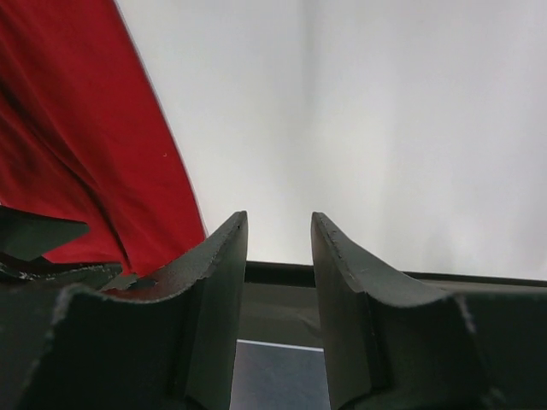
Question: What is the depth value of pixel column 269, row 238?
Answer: Its depth is about 33.4 centimeters.

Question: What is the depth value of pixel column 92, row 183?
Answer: Its depth is about 29.9 centimeters.

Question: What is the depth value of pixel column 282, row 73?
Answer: Its depth is about 24.7 centimeters.

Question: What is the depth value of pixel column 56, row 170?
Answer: Its depth is about 29.9 centimeters.

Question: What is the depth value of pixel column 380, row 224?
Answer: Its depth is about 30.4 centimeters.

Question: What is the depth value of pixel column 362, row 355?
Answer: Its depth is about 6.5 centimeters.

